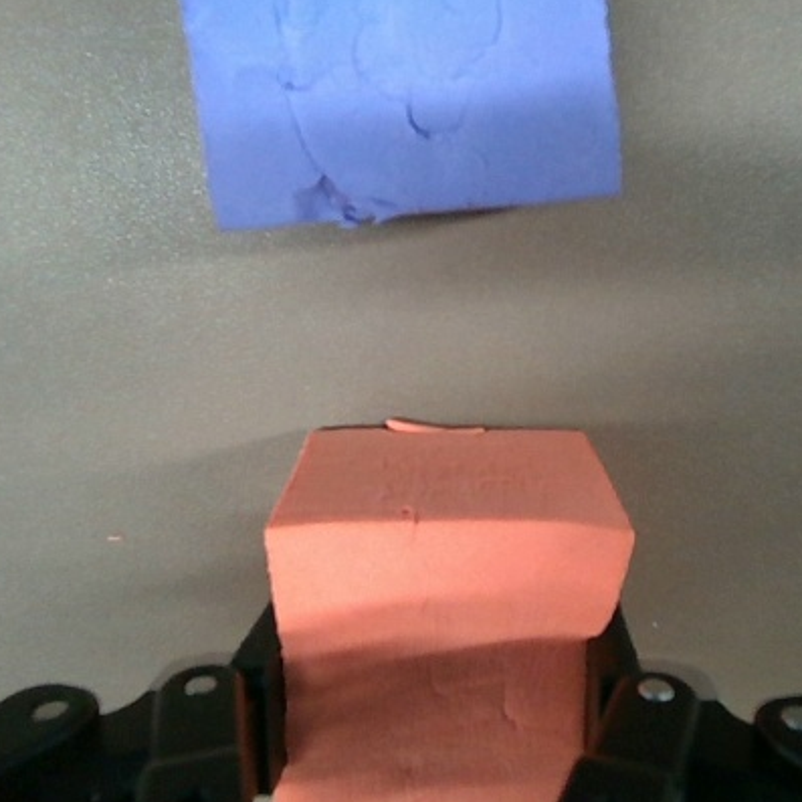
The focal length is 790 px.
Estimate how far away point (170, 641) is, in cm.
19.2
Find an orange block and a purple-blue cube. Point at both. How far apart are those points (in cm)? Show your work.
Orange block: at (449, 556), depth ≈ 12.9 cm
Purple-blue cube: at (394, 33), depth ≈ 11.3 cm
Gap in the image plane ≈ 8.0 cm
Depth gap = 12.9 − 11.3 = 1.6 cm
Straight-line distance = √(gap in the image plane² + depth gap²) = √(8.0² + 1.6²) = 8.2 cm
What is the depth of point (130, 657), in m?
0.192
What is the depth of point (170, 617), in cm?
19.0
